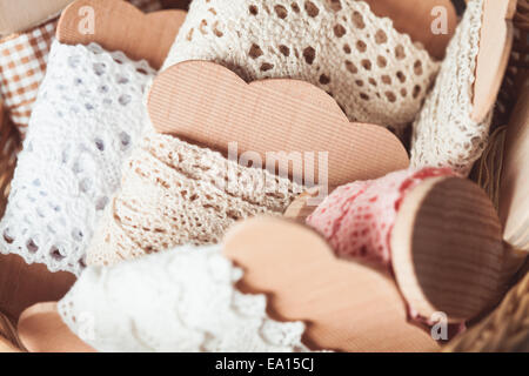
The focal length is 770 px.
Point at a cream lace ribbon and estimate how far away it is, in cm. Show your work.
Location: (174, 307)
Opposite edges: (64, 297), (303, 326)
Size in the image = √((303 - 64)² + (326 - 297)²) = 241 px
Actual size ≈ 4.7 cm
Depth = focal length · actual size / size in the image = 770 · 4.7 / 241 = 15.0 cm
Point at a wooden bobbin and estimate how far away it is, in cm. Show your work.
Location: (48, 331)
Opposite edges: (20, 316), (94, 351)
Size in the image = √((94 - 20)² + (351 - 316)²) = 82 px
Actual size ≈ 1.8 cm
Depth = focal length · actual size / size in the image = 770 · 1.8 / 82 = 16.9 cm
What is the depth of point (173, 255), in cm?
15.2
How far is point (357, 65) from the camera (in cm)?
19.7
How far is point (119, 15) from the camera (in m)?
0.214
